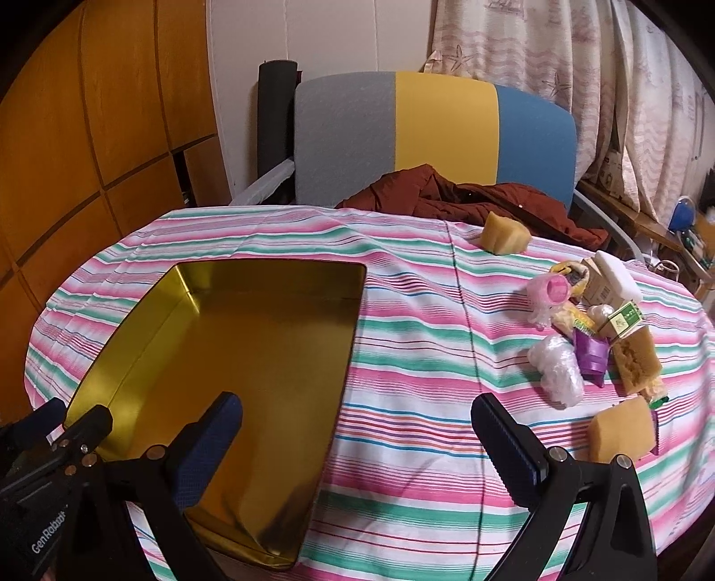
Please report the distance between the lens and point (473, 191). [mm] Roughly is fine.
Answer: 554
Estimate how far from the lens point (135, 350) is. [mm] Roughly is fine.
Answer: 256
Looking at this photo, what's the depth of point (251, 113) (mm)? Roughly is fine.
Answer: 997
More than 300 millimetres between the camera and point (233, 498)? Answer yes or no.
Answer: No.
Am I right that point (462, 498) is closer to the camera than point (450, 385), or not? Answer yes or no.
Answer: Yes.
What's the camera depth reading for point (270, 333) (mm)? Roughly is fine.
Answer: 286
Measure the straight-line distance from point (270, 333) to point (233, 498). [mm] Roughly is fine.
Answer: 174
